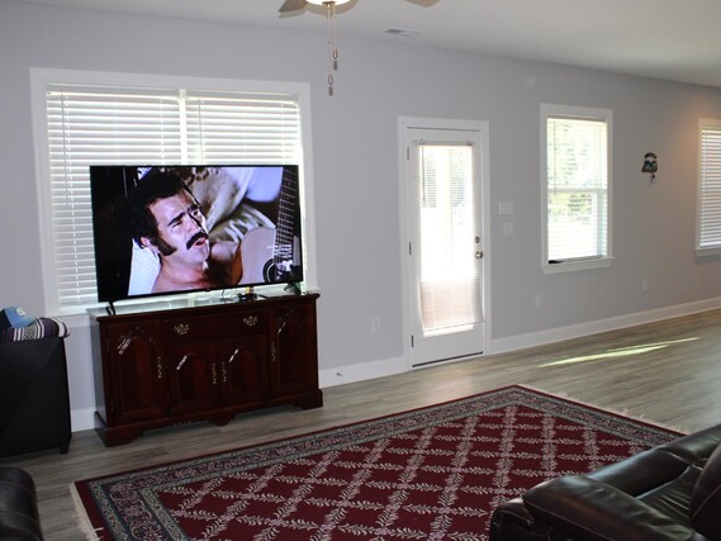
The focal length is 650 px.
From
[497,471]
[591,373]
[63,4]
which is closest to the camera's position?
[497,471]

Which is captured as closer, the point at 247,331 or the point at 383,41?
the point at 247,331

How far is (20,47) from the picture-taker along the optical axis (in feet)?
12.8

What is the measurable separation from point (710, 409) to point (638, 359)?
54.8 inches

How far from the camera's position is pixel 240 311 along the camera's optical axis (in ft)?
13.8

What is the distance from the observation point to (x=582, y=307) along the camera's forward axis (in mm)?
6717

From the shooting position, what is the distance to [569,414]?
4.13 meters

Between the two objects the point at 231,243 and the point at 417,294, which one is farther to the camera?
the point at 417,294

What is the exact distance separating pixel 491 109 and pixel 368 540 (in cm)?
427

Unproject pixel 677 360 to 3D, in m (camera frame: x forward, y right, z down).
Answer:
(5.48, 2.66, 0.76)

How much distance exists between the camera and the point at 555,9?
14.8 feet

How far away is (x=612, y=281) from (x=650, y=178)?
130 centimetres

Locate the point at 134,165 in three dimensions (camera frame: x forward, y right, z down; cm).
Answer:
(403, -141, -66)

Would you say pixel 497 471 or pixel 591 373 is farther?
pixel 591 373

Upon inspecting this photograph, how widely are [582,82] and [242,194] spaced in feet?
13.1

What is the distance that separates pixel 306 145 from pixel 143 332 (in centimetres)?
186

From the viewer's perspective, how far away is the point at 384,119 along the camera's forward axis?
5245mm

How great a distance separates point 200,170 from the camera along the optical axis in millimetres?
4177

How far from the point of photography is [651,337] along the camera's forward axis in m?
6.44

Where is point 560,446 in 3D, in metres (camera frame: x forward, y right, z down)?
(3.61, 1.11, 0.98)

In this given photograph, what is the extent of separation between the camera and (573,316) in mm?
6645

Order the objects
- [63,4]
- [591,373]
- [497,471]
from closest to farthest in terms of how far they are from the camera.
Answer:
[497,471] < [63,4] < [591,373]

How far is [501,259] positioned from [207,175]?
117 inches
